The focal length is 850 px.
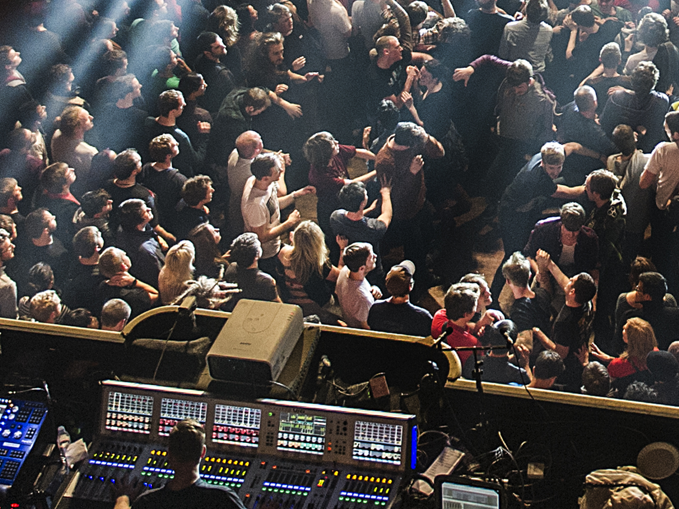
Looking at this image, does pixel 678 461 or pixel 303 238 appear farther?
pixel 303 238

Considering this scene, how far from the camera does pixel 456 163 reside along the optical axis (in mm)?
6477

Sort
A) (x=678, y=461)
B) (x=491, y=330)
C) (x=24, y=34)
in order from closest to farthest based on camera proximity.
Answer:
(x=678, y=461), (x=491, y=330), (x=24, y=34)

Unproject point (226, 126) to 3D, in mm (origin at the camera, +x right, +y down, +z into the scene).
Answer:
(-920, -1043, 6902)

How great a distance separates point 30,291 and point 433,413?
3.73m

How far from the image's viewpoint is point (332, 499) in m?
3.93

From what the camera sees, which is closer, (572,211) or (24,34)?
(572,211)

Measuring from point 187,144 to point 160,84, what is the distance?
655 mm

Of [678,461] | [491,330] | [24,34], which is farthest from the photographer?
[24,34]

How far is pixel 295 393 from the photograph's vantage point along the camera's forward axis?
4111mm

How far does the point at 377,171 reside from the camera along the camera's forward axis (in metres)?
6.55

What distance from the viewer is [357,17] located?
6.92 metres

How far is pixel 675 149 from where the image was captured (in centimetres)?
603

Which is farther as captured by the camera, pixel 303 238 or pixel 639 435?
pixel 303 238

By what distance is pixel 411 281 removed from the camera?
6.08 meters

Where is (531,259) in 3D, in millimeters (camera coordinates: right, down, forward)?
(1357, 36, 6021)

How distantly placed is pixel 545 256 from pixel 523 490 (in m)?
2.36

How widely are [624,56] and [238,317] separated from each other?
12.9 ft

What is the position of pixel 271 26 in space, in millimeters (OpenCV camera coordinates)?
(-574, -1914, 7120)

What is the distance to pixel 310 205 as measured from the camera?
6.60 metres

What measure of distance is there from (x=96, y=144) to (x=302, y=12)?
204cm

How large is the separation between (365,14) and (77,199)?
109 inches

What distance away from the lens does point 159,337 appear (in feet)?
15.0
